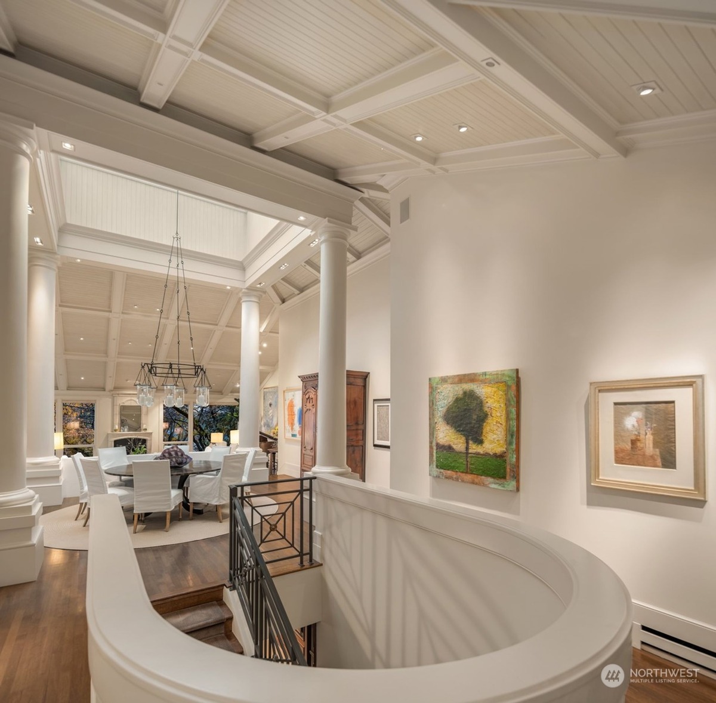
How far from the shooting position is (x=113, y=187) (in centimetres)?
850

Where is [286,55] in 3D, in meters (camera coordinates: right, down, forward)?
(-0.50, -2.07, 3.39)

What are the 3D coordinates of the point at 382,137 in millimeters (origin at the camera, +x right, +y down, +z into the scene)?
(212, -1878, 4262)

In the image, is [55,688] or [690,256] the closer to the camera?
[55,688]

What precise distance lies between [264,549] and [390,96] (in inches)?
186

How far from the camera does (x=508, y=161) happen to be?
4.38m

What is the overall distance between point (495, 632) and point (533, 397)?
6.69 feet

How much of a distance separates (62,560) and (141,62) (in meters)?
4.57

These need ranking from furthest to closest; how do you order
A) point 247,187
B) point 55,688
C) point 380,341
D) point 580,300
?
point 380,341 > point 247,187 > point 580,300 > point 55,688

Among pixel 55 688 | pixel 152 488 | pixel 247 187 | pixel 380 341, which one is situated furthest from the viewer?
pixel 380 341

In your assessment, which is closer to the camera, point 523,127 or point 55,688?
point 55,688

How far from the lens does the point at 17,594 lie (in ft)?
12.2

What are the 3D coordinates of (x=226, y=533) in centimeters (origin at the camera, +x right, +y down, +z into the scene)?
(-164, 228, 607)

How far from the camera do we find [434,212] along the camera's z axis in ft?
18.2

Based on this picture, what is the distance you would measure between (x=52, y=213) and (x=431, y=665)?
725cm

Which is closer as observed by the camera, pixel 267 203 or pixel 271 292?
pixel 267 203

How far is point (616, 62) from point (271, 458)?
1091cm

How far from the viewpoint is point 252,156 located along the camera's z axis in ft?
16.3

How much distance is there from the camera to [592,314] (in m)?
3.90

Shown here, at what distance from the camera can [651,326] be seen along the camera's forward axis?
3.53 metres

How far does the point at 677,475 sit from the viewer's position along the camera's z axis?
3.31 metres

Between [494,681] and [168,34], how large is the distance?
12.7 feet

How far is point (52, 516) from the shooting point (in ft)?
21.5
